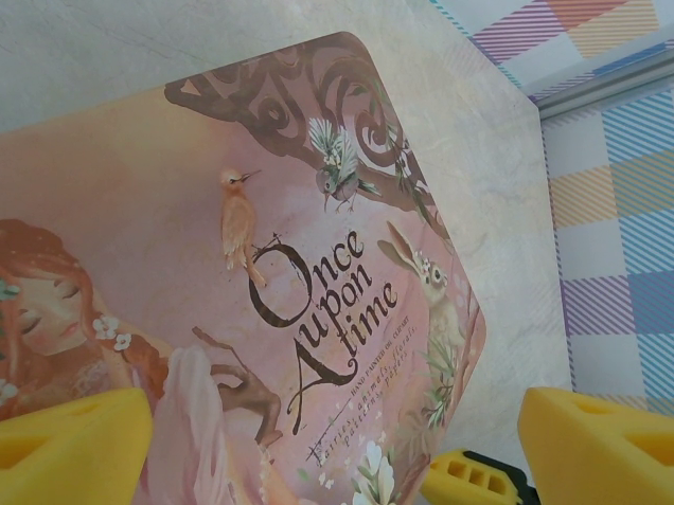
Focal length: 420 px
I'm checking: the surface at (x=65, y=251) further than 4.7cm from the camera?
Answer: Yes
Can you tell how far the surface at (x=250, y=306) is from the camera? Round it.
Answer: 13cm
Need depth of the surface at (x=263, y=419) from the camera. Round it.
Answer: 12cm
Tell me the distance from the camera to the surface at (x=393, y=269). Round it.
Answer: 18cm
